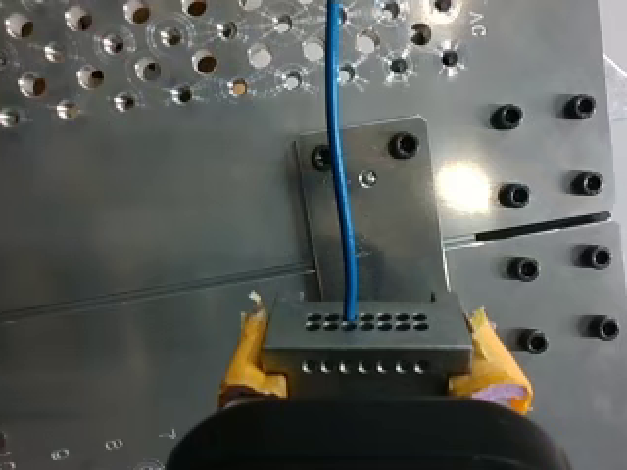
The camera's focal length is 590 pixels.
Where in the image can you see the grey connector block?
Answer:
(367, 339)
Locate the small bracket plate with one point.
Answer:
(371, 210)
